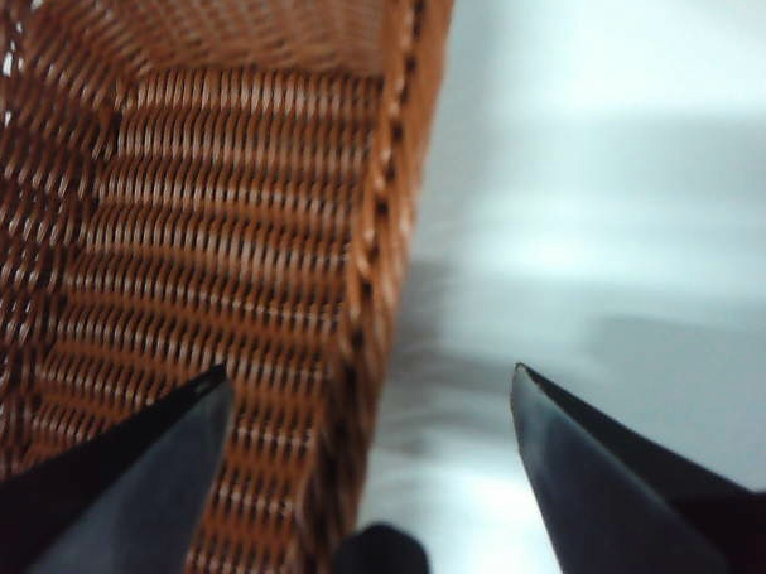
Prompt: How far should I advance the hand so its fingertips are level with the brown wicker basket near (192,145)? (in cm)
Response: 12.8 cm

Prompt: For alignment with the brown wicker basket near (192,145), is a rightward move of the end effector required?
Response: No

